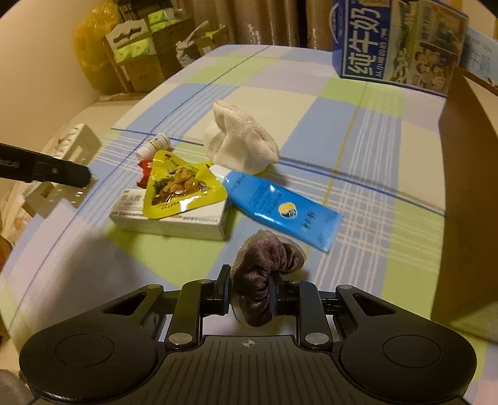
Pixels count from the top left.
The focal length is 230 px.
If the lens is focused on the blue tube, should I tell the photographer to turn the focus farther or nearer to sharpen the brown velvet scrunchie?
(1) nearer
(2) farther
1
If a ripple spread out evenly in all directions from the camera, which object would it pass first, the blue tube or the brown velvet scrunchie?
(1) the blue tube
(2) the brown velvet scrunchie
2
